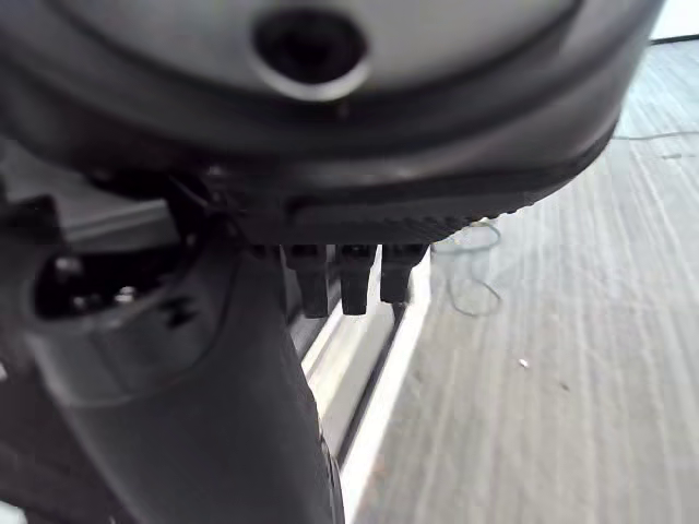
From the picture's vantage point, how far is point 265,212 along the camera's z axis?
0.06m

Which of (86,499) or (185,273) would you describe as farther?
(86,499)

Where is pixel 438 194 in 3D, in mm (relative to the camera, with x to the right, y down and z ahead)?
(17, -15, 63)

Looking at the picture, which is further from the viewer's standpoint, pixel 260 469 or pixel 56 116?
pixel 260 469

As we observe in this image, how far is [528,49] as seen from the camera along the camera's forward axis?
49 mm

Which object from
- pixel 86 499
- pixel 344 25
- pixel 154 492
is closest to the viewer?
pixel 344 25

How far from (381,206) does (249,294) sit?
0.03 meters

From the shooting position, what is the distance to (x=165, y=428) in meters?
0.06

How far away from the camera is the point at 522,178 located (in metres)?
0.06

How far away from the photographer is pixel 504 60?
0.05 metres

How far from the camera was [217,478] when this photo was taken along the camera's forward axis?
2.60 inches

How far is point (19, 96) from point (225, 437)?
0.06 m

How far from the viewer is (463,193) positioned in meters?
0.06

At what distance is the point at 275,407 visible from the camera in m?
0.07

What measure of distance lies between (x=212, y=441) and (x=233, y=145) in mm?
54

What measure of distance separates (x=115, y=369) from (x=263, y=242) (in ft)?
0.11

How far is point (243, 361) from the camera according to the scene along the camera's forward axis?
6.3 centimetres

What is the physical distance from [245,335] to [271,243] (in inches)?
0.75

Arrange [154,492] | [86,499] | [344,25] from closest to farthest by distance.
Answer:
1. [344,25]
2. [154,492]
3. [86,499]

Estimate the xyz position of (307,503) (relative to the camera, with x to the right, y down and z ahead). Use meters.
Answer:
(-0.010, 0.057, 0.082)

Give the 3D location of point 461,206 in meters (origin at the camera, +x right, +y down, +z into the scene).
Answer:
(0.023, -0.014, 0.067)

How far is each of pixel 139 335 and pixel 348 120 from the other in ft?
0.15
